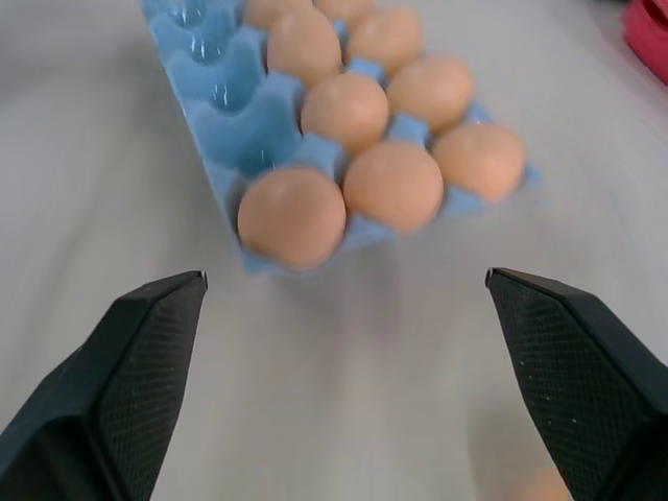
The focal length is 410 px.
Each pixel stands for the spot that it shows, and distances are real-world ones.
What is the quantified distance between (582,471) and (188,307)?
3.14 inches

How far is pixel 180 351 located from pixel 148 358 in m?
0.02

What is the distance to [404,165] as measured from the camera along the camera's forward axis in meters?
0.16

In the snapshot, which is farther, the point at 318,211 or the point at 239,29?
the point at 239,29

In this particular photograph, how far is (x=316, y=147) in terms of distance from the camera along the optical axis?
17.2 centimetres

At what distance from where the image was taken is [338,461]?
0.15 metres

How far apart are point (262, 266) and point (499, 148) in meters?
0.11

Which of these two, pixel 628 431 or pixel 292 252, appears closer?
pixel 628 431

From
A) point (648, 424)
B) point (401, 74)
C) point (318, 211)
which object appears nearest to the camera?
point (648, 424)

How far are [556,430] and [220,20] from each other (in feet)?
0.84

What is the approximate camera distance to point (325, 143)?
0.572ft

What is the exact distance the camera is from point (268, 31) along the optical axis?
21.9cm

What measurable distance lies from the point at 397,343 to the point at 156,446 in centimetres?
11.5

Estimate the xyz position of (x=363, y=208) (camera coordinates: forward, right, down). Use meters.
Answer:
(0.158, 0.014, -0.016)

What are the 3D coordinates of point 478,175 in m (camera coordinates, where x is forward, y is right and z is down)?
(0.173, 0.063, -0.031)

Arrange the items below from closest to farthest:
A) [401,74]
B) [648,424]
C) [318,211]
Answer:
[648,424], [318,211], [401,74]

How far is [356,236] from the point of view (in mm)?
160

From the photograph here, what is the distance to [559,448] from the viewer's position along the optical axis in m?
0.07

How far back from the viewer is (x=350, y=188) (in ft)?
0.52

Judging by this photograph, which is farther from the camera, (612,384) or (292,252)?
(292,252)

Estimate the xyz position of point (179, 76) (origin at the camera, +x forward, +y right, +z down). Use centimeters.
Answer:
(20.3, -7.4, -8.6)

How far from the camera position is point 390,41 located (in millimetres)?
215
